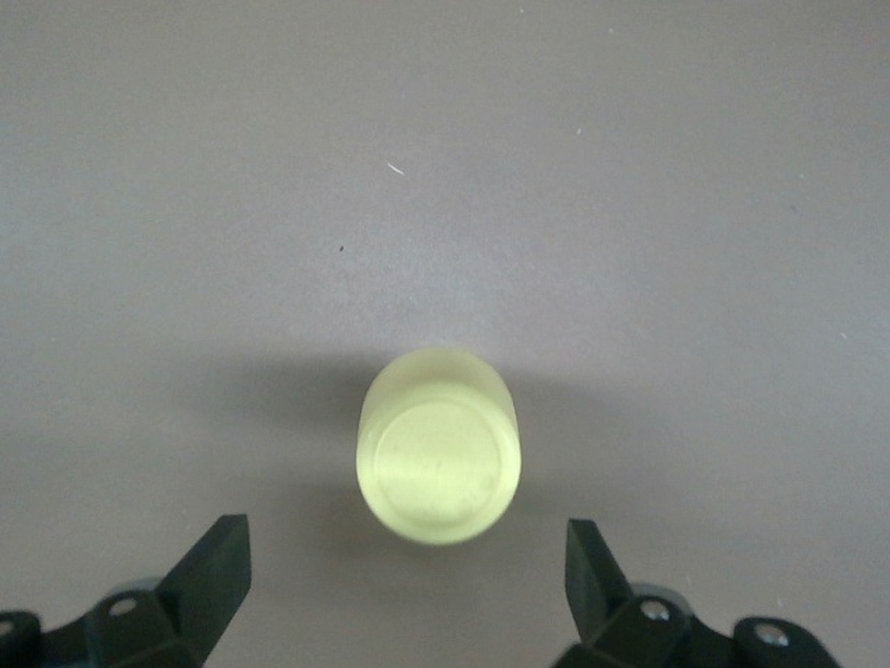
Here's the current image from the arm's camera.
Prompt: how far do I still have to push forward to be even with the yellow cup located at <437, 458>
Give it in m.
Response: It's 0.021 metres.

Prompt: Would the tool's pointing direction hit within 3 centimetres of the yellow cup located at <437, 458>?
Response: yes

